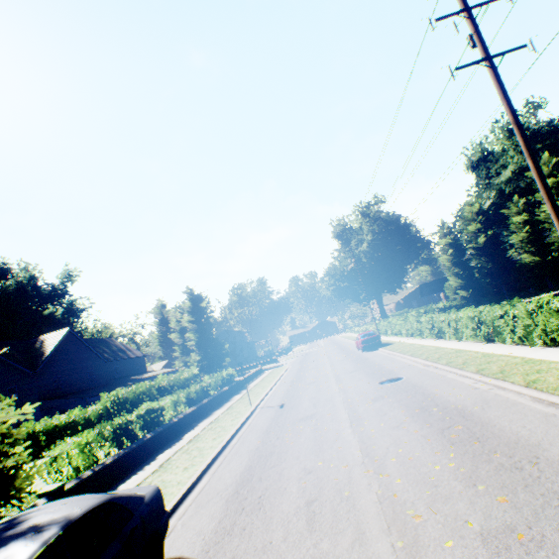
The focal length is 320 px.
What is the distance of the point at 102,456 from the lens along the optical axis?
607 inches

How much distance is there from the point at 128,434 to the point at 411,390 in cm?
1110

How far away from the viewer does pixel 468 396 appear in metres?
8.79

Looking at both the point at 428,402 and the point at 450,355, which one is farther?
the point at 450,355

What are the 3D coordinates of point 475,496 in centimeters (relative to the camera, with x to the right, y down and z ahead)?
(288, 319, 448)

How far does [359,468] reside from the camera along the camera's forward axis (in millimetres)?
6376

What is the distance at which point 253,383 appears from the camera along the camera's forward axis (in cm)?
2844

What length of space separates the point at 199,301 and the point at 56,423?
101ft

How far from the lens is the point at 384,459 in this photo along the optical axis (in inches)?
254

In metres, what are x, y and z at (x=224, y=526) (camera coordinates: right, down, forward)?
(-1.01, 4.57, 5.65)

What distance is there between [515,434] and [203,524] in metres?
6.27

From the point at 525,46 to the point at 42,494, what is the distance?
58.5 ft

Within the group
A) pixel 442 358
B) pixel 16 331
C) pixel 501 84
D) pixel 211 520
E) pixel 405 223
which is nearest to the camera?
pixel 211 520

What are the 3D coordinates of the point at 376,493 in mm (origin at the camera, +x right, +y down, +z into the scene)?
(1672, 3703, 5291)

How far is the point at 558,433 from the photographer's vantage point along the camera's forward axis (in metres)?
5.53

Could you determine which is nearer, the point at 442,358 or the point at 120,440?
the point at 120,440

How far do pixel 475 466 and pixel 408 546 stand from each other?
2.19 m

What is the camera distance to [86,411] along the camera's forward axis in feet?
74.0

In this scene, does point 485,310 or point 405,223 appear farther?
point 405,223

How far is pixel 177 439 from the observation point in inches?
543

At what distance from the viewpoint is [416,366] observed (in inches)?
600

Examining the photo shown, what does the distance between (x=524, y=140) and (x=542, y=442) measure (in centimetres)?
778

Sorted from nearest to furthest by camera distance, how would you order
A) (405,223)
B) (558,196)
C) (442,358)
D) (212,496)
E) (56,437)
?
(212,496)
(442,358)
(56,437)
(558,196)
(405,223)
